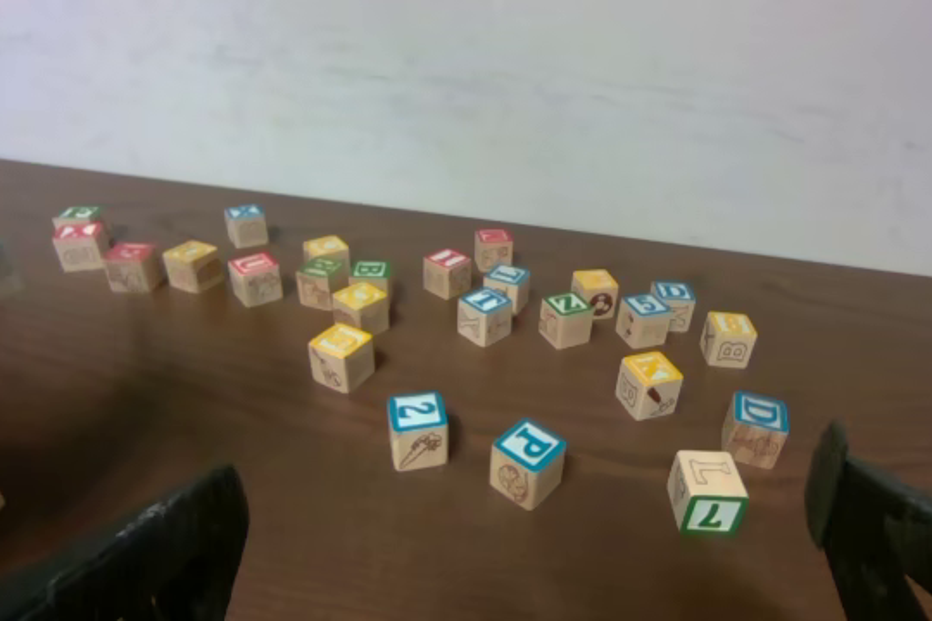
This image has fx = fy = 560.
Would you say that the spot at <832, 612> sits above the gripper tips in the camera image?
No
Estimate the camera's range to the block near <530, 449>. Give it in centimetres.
29.3 cm
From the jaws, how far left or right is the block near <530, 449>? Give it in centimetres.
Right: 0.3 cm
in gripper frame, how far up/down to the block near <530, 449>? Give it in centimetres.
Down: 11.8 cm
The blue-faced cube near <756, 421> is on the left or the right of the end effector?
Right
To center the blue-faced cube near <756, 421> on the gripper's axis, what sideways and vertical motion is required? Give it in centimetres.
Right: 13.5 cm and down: 12.5 cm
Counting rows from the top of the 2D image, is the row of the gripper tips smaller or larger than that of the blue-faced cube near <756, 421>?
Larger
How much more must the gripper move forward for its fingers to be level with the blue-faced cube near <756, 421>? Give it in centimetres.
19.8 cm
